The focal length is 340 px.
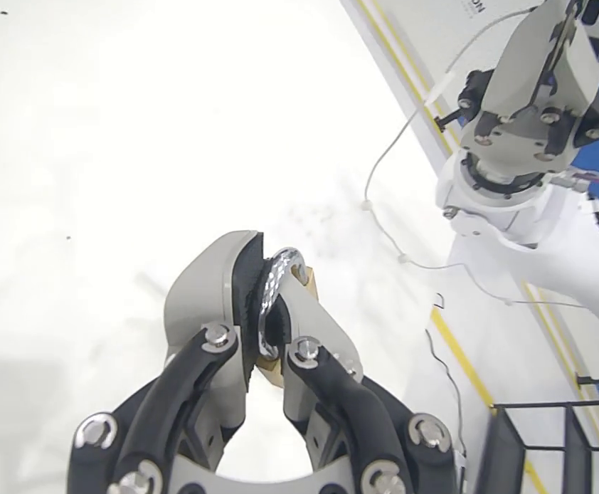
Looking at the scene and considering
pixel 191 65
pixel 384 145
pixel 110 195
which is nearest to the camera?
pixel 110 195

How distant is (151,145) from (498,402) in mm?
2670

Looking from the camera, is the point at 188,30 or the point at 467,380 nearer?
the point at 188,30

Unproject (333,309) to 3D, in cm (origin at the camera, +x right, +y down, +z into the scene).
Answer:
(3.5, 6.6, 36.0)

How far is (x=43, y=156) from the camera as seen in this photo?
0.669 ft

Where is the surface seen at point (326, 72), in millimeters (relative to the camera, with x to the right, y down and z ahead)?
(39, -251, 503)

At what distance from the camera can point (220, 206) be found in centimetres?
29.5

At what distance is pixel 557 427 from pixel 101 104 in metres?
3.696

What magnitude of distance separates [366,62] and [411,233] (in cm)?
31.9

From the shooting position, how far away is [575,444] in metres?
1.693

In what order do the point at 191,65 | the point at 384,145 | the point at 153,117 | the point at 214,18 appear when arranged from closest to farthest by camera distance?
the point at 153,117
the point at 191,65
the point at 214,18
the point at 384,145

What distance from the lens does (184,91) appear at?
0.304 meters

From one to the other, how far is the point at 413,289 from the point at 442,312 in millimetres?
1706

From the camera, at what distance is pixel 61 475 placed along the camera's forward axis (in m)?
0.162

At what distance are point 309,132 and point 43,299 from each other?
13.31 inches

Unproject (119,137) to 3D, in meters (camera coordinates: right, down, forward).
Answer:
(-0.134, -0.083, 0.246)

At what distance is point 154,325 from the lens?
22.4cm

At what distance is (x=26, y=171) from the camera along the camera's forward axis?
195 millimetres

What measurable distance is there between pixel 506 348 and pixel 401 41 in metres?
2.438

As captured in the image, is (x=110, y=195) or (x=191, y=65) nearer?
(x=110, y=195)

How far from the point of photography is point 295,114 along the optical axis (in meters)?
0.416

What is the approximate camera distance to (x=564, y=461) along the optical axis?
1595mm

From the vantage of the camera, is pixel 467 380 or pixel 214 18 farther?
pixel 467 380
